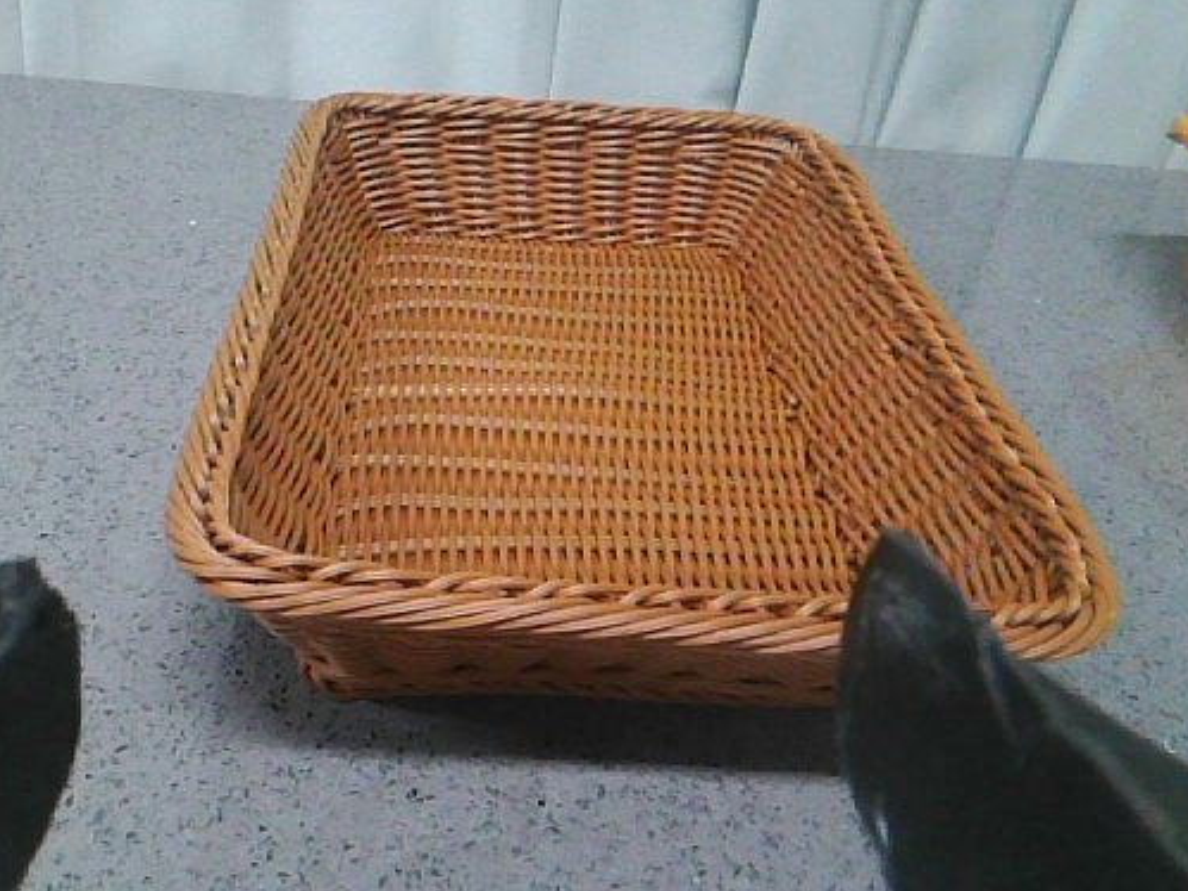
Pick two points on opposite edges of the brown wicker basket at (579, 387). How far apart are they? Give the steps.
Actual span ≈ 24.3 cm
Edge pixels: (200, 394), (1004, 404)
Span in pixels = √((1004 - 200)² + (404 - 394)²) = 804 px
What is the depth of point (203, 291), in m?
0.507
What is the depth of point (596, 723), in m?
0.328
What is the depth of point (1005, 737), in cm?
8.0
